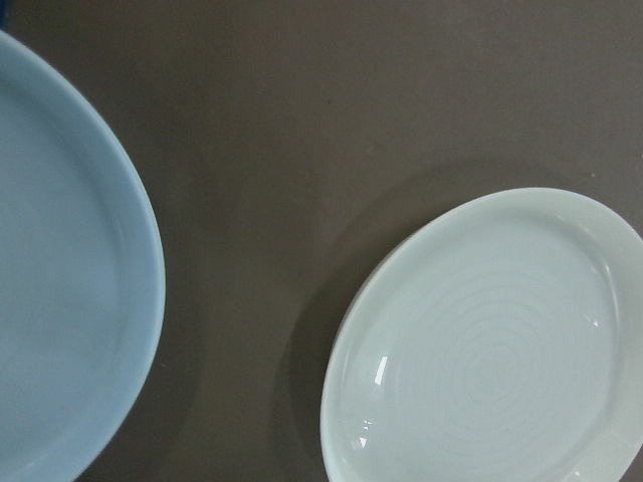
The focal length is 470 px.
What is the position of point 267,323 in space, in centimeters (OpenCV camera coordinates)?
(-2.0, 2.8, 18.2)

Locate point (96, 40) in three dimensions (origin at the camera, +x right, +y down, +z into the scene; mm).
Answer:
(-72, -67, 152)

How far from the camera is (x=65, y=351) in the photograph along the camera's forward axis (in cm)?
15.7

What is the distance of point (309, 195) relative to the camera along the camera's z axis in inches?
7.04

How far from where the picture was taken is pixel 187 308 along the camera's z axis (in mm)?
173

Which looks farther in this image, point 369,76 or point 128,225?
point 369,76

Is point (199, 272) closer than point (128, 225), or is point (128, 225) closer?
point (128, 225)

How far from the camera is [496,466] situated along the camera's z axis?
221 millimetres

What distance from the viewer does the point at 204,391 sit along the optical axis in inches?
7.06

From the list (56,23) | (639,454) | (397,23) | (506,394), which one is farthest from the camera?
(639,454)

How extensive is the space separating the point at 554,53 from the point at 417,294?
0.382ft

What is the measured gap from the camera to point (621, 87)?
0.688 feet

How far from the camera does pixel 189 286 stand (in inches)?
6.75

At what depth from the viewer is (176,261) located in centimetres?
16.9

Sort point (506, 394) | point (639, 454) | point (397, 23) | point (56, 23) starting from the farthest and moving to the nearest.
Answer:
point (639, 454)
point (506, 394)
point (397, 23)
point (56, 23)

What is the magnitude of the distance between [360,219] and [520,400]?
116 mm

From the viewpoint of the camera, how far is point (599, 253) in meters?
0.207

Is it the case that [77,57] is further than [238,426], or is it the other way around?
[238,426]

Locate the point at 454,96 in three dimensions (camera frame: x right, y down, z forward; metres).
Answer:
(0.053, -0.061, 0.189)

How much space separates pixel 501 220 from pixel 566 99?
0.205 feet

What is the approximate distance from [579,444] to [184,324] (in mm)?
198

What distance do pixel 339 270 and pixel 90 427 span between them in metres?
0.103

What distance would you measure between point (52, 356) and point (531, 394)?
200 millimetres
